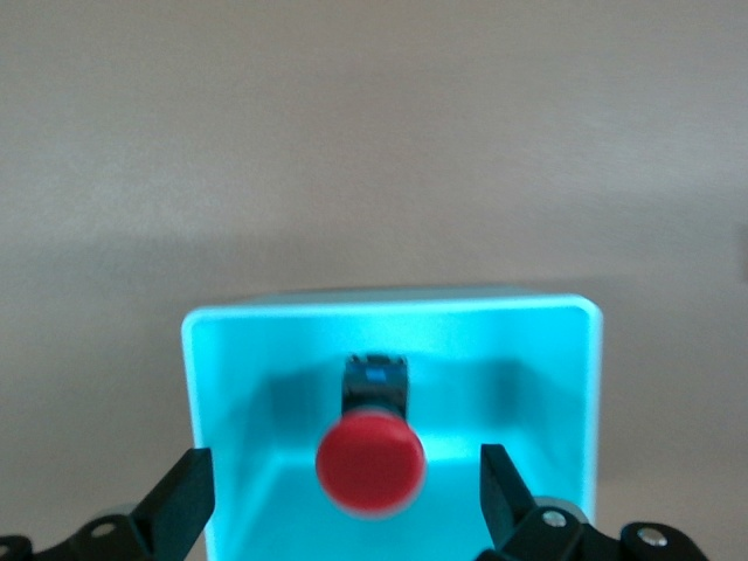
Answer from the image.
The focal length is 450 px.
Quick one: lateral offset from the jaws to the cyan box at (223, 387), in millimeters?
Left: 52 millimeters
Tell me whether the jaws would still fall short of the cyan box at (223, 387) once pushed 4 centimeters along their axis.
Nope
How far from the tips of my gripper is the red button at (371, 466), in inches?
0.5 inches
